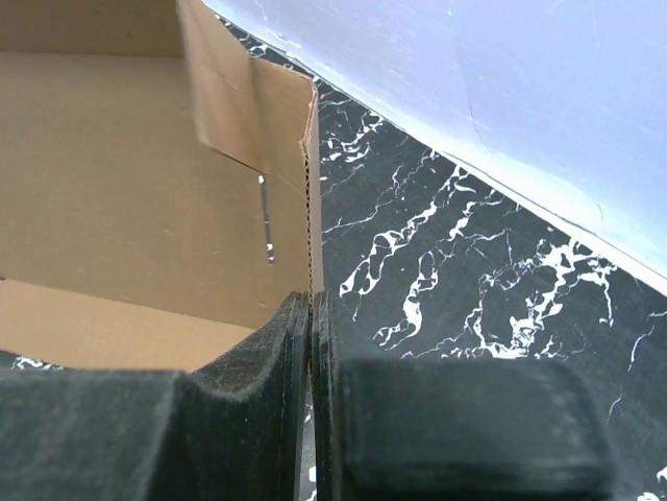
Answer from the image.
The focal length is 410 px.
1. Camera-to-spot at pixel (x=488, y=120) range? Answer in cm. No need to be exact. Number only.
43
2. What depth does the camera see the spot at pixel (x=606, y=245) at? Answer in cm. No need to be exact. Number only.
40
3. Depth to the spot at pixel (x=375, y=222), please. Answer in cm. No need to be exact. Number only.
41
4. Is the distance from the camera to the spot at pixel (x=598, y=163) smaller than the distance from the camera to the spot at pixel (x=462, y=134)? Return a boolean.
True
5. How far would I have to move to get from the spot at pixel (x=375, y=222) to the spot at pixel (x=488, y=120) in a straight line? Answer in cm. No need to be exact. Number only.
16
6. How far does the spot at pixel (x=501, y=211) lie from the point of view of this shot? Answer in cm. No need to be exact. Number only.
42
